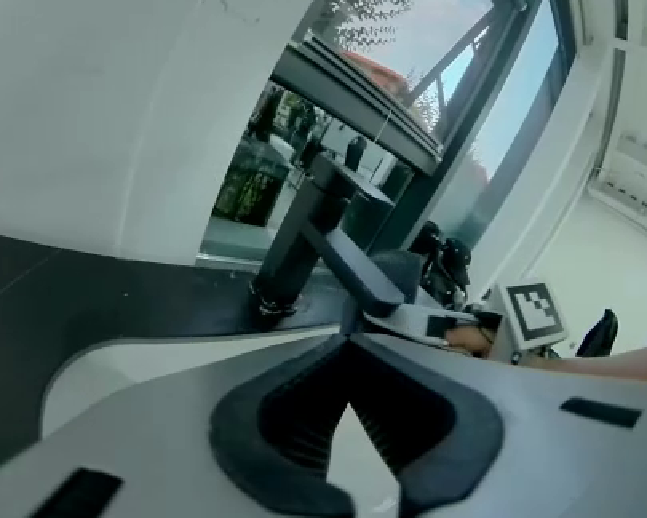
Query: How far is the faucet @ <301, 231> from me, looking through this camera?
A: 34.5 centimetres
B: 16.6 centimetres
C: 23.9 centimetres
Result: C: 23.9 centimetres
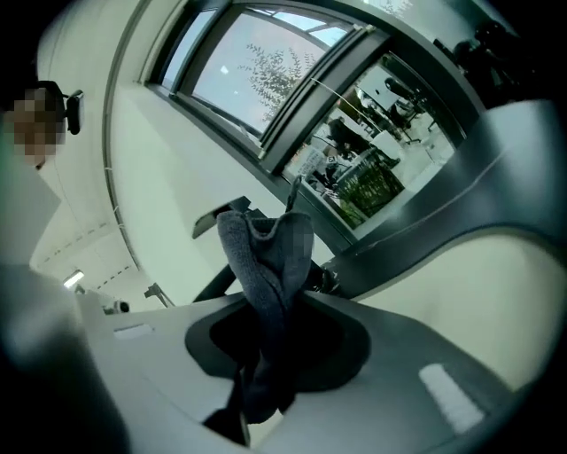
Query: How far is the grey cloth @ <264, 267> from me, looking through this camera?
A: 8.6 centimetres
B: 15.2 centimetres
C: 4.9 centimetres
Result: A: 8.6 centimetres
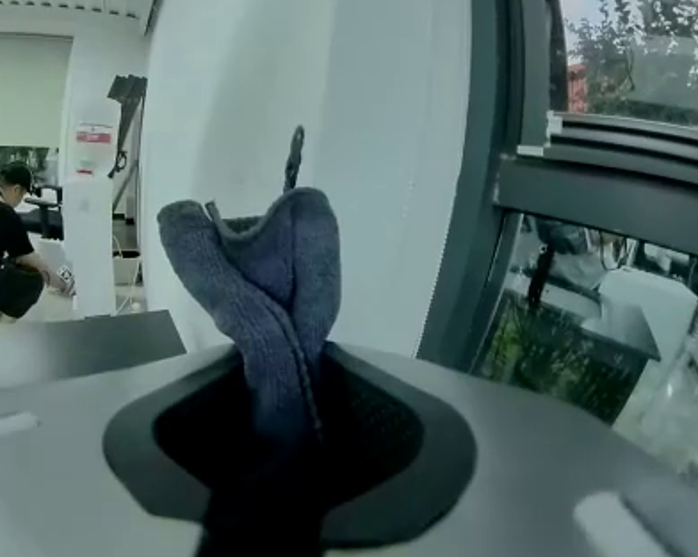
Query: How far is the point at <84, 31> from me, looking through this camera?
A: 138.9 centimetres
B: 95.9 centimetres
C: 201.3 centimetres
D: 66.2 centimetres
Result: A: 138.9 centimetres
